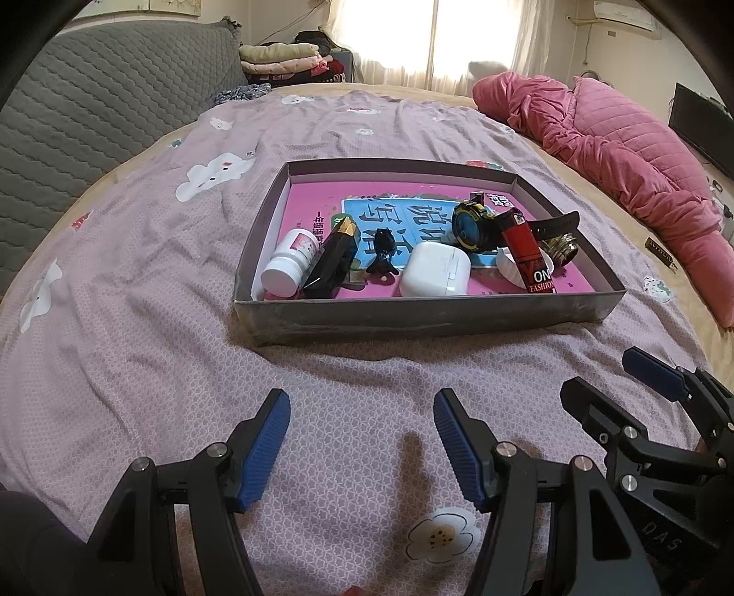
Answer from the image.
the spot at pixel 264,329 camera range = 15.6 centimetres
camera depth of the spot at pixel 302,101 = 64.2 centimetres
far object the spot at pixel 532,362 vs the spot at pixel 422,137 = the spot at pixel 422,137
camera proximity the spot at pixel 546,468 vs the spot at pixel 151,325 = the spot at pixel 546,468
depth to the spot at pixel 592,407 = 9.3 centimetres
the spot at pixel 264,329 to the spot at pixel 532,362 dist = 17.6 centimetres
